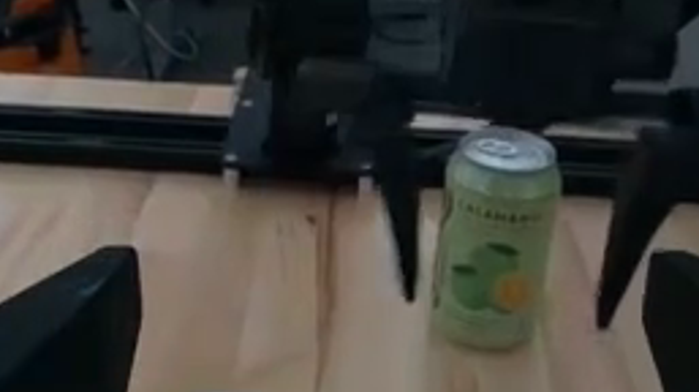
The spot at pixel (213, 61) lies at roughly 124.8 in from the camera.
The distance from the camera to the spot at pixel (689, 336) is 3.9 in.
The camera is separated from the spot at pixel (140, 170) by 28.8 in.
